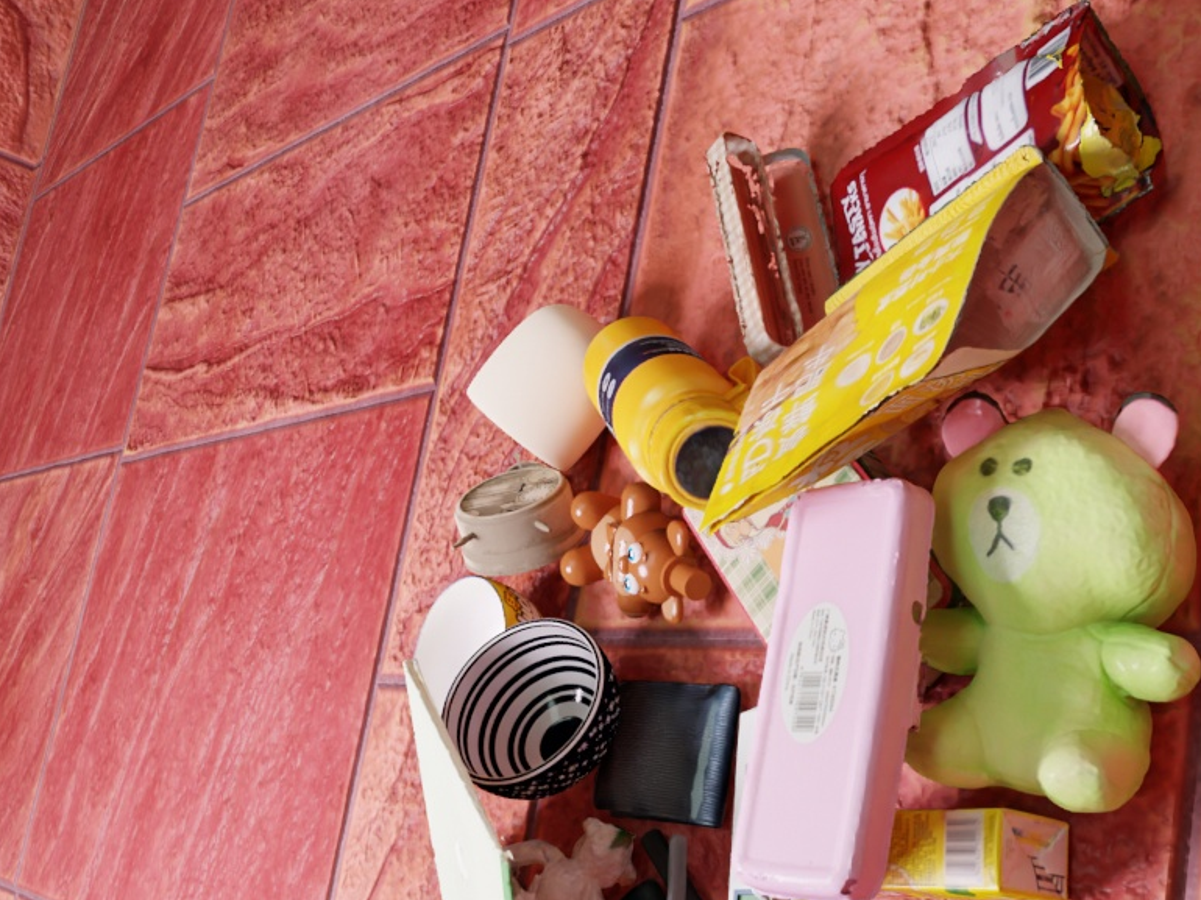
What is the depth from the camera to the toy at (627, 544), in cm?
93.8
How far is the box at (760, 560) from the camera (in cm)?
83.1
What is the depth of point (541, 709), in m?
0.900
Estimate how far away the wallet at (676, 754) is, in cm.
91.0
